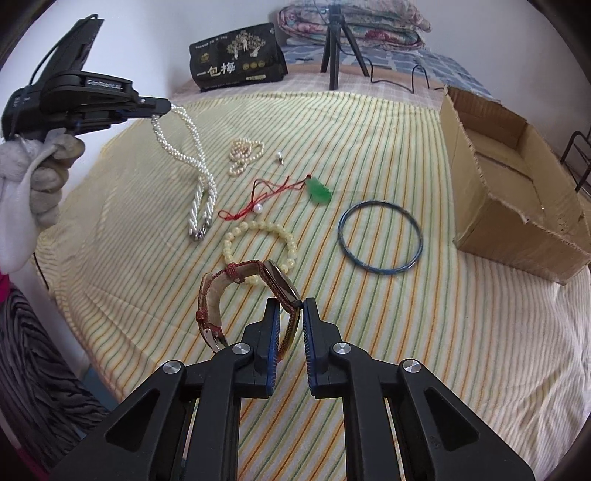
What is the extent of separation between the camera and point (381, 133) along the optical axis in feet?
0.780

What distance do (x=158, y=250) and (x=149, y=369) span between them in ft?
0.359

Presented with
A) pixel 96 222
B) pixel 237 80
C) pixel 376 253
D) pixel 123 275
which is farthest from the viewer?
pixel 237 80

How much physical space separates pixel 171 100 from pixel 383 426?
71.1 centimetres

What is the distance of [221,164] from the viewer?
0.243 meters

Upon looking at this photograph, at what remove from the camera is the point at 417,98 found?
0.993 feet

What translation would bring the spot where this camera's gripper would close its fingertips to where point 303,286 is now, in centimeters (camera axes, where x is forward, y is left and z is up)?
(2.5, -0.8, 0.9)

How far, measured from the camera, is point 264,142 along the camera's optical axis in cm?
25.2

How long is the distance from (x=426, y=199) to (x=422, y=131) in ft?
0.436

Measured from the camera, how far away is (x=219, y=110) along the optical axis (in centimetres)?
34.1

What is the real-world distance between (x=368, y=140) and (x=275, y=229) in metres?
0.158

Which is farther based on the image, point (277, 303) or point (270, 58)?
point (270, 58)

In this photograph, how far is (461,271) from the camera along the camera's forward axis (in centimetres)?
13.7

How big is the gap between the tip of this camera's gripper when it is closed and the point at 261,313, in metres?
0.029

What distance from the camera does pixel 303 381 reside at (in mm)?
120

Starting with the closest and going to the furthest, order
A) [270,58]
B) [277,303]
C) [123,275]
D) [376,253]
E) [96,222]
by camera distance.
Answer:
[277,303], [376,253], [123,275], [96,222], [270,58]

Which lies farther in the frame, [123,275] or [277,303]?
[123,275]

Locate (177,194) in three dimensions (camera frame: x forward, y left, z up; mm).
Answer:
(229, 128, 59)

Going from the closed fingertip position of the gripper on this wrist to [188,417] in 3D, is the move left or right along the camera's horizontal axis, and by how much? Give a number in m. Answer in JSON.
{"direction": "left", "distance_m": 0.035}

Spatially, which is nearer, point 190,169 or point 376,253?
point 376,253

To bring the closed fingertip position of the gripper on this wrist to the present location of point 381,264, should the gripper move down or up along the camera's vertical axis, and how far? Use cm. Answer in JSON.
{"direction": "up", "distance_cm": 2.3}

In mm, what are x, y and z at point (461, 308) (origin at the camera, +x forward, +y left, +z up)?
(123, -121, -44)

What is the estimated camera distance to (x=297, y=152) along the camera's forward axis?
23.1 centimetres

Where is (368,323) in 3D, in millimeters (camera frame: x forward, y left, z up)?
(133, -50, -49)

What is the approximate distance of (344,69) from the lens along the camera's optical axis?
417 millimetres

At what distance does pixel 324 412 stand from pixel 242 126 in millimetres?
338
